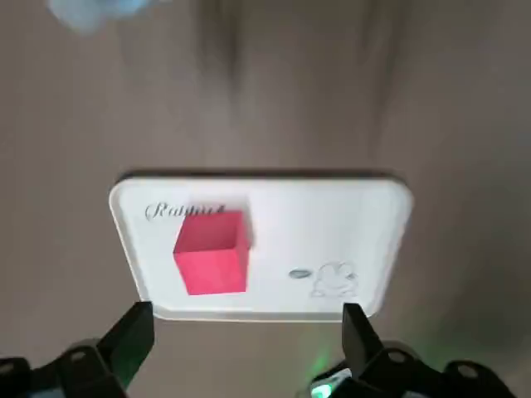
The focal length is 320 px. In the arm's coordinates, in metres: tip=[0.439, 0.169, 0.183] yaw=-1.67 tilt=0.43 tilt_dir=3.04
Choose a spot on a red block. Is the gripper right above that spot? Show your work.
Red block: pixel (211, 252)
Spot straight below the gripper: (260, 156)
Offset right in the picture ≈ -0.046 m
Offset up in the picture ≈ -0.071 m
Picture right, in the arm's axes = (cos(yaw), sin(yaw)) = (cos(-1.67), sin(-1.67)) = (-0.099, -0.995)
Picture up, in the arm's axes = (-sin(yaw), cos(yaw)) = (0.995, -0.099)
Move = offset right * picture right + offset up * picture up = -0.046 * (-0.099, -0.995) + (-0.071) * (0.995, -0.099) = (-0.066, 0.053) m
Goal = tip + move = (0.439, 0.169) + (-0.066, 0.053) = (0.373, 0.222) m
Length of the move = sqrt((-0.066)^2 + 0.053^2) = 0.085 m
Lined up (within 0.02 m)? 0.085 >= 0.02, so no
